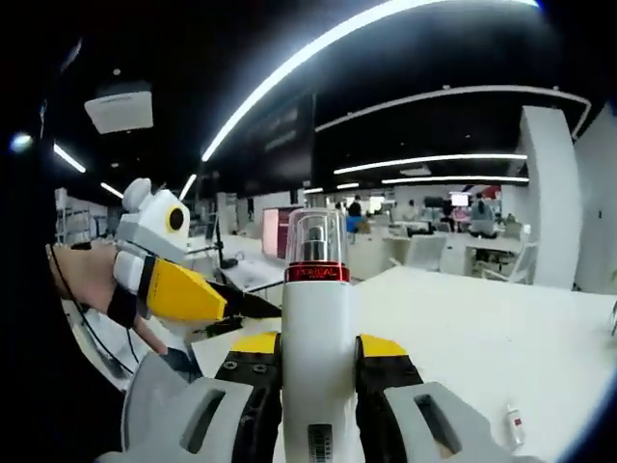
In this image, the depth of the white pump bottle at (315, 338) is roughly 0.09m.
The range from the camera to the surface at (363, 177) is 5.79m.
Looking through the camera, the surface at (374, 204) is about 5.84m away.
Along the camera's viewing axis, the surface at (210, 139) is 3.10m out.
The distance from the camera to the surface at (217, 124) minus the distance to the surface at (280, 111) comes out to 2.03m.
The surface at (257, 135) appears at a camera distance of 0.80m.
The surface at (404, 329) is at a depth of 0.54m.
Straight-line distance, the white pump bottle at (315, 338) to the surface at (280, 111): 0.81m.
